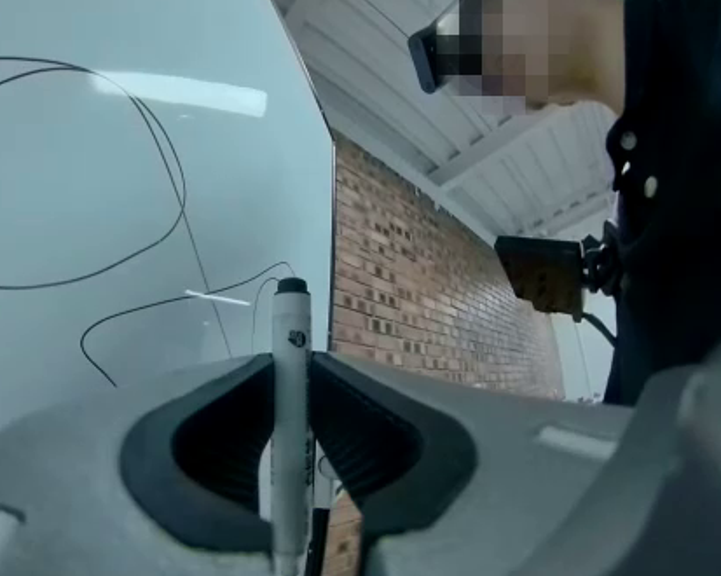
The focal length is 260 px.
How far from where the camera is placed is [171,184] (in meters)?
0.126

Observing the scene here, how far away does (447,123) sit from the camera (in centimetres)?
172.9

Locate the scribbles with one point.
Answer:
(44, 182)

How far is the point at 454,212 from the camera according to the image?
2.283 meters

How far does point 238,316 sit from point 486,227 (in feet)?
10.054

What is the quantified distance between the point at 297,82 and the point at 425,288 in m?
1.368

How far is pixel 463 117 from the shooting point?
1.687 meters

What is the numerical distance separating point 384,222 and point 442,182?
3.240ft

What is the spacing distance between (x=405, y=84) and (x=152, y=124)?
6.116ft

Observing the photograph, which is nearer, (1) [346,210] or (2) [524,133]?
(1) [346,210]

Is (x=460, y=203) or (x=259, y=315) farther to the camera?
(x=460, y=203)

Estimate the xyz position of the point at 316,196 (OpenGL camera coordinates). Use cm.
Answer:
(-7.0, 15.4, -42.2)

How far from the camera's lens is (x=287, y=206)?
30.0 cm

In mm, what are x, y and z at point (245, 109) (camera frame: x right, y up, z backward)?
(-110, 180, -207)

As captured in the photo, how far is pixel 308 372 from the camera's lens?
0.111 m

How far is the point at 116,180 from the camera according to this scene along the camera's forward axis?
0.088m

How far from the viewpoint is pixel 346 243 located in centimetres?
119.3

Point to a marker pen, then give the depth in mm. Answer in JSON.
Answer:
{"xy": [288, 428], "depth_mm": 108}

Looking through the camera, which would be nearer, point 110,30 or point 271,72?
point 110,30
